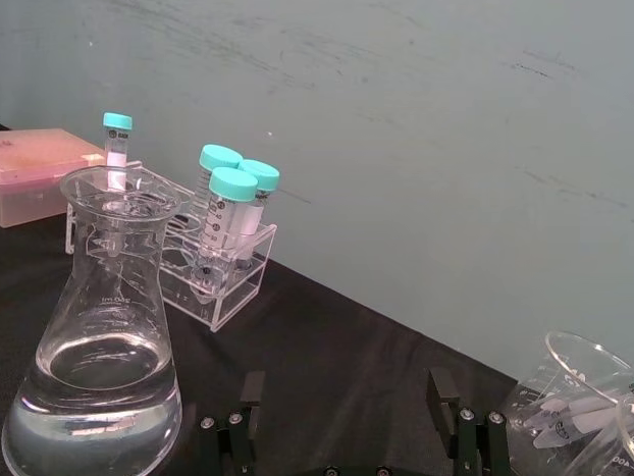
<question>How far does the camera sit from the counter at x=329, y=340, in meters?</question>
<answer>0.362 m</answer>
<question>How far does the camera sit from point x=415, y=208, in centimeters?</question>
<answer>65.9 cm</answer>
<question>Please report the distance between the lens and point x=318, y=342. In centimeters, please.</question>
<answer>35.5 cm</answer>
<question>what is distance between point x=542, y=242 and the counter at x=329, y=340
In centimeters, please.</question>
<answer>42.7 cm</answer>
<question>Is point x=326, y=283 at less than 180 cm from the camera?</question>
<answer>yes</answer>
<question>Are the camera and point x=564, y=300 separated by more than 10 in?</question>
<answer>yes</answer>
